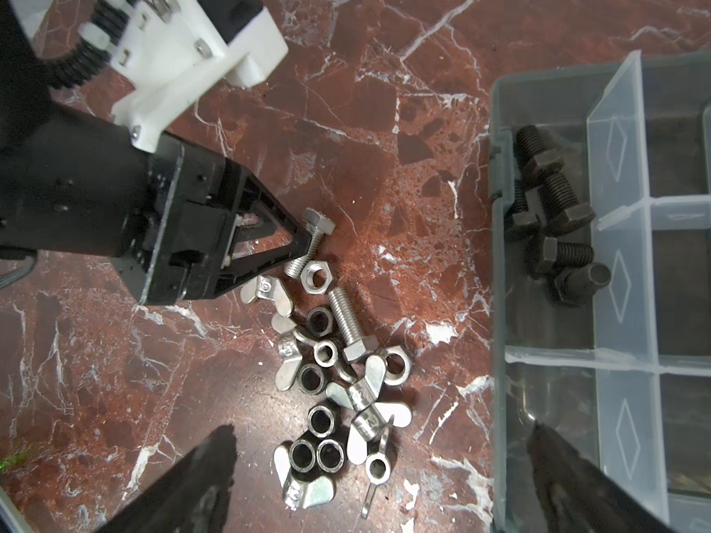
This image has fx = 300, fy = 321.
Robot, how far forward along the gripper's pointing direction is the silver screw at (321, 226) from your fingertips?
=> 6 in
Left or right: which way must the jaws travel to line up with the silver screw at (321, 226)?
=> Left
